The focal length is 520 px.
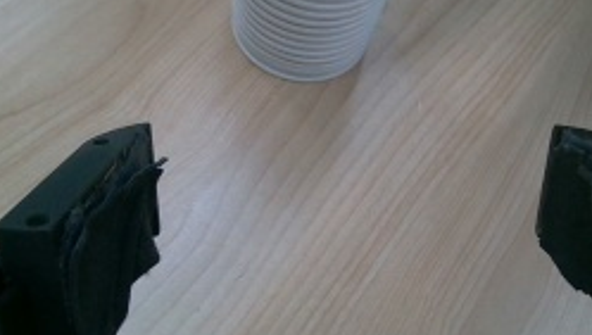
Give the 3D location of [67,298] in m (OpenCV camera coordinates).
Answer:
(-0.030, 0.017, 0.069)

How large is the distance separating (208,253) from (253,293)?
0.025 metres

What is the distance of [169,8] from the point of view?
0.858 feet

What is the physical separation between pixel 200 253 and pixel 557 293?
155 millimetres

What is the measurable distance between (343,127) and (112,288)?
17.8 cm

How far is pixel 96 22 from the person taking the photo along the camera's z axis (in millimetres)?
253

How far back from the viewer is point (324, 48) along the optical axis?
23.2 centimetres

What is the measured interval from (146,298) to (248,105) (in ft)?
0.319

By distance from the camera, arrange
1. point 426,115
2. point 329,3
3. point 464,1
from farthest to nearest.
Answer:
point 464,1, point 426,115, point 329,3

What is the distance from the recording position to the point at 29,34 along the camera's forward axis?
0.246 metres

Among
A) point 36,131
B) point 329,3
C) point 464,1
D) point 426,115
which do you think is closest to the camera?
point 329,3

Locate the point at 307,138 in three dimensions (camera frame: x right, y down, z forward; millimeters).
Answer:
(6, -13, 241)

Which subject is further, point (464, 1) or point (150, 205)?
point (464, 1)

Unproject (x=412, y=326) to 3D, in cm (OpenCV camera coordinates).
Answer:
(4.8, 6.5, 21.3)

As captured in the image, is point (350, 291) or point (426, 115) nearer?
point (350, 291)

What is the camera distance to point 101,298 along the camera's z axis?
0.077 m

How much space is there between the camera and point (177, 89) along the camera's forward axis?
0.243 m

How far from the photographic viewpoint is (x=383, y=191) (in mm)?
236

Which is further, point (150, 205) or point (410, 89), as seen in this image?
point (410, 89)

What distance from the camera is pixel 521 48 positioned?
280 millimetres

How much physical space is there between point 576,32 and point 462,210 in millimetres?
138

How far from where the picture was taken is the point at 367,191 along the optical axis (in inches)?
9.24

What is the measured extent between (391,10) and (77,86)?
6.53 inches
